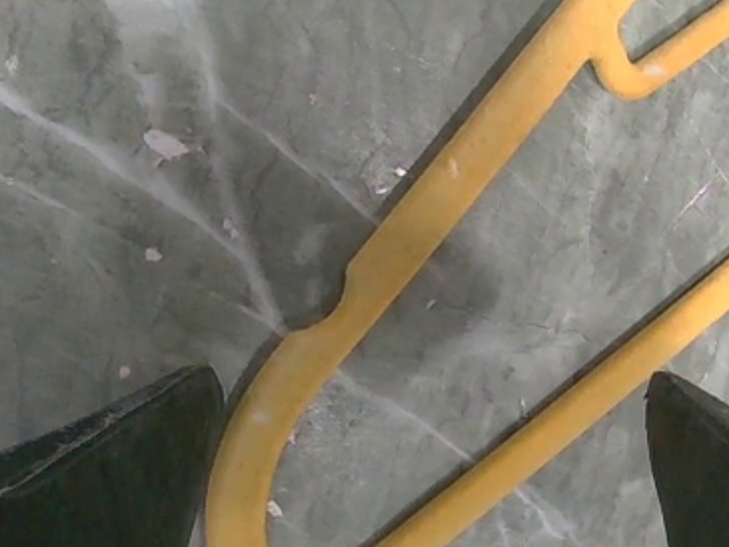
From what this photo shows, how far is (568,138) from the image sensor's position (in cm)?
17.0

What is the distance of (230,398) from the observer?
0.161 meters

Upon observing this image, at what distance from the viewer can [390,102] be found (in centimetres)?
15.4

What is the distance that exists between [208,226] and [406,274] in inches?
1.63

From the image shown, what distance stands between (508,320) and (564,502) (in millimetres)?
59

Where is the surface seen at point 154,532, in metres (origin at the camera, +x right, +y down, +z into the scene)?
(-0.032, 0.041, 0.126)

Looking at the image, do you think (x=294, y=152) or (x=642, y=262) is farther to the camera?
(x=642, y=262)

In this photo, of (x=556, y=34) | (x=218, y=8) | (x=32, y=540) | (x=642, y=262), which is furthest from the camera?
(x=642, y=262)

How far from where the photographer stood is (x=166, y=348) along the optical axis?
153 millimetres

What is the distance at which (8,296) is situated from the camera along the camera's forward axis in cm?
14.1

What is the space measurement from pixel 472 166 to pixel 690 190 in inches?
2.47

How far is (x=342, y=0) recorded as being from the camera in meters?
0.145

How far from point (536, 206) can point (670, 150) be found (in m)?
0.038

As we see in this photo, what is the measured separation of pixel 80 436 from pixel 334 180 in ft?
0.226

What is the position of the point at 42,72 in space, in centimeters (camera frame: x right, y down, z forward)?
(-5.1, -3.2, 13.3)

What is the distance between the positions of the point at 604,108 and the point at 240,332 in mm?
92

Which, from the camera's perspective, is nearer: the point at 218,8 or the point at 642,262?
the point at 218,8

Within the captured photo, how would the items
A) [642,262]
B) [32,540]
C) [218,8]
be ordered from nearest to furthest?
[32,540] → [218,8] → [642,262]

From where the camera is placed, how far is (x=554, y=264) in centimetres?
17.8

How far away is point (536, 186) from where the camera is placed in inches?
6.72

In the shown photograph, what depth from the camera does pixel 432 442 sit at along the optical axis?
0.181 m

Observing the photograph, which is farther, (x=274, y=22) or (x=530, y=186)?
(x=530, y=186)

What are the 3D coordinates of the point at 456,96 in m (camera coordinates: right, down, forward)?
(0.019, -0.036, 0.158)
